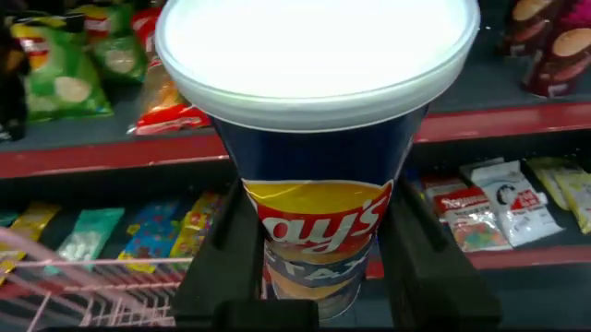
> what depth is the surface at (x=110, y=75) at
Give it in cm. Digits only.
60.0
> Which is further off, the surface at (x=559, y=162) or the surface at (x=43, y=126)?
surface at (x=559, y=162)
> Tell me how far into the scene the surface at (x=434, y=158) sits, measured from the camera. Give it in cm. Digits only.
89.3
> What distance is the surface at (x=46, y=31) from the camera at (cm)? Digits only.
50.0
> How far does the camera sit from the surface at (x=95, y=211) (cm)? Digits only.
93.2
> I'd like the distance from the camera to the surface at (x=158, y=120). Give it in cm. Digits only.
47.9
